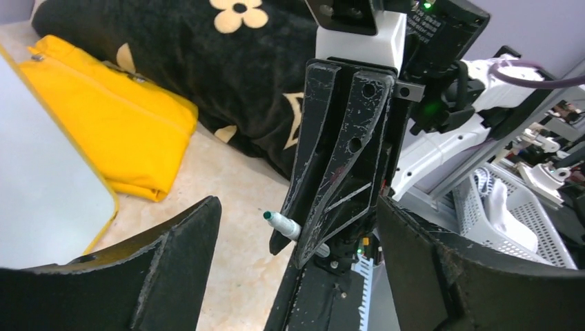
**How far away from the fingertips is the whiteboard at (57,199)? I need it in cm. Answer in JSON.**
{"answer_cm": 31.5}

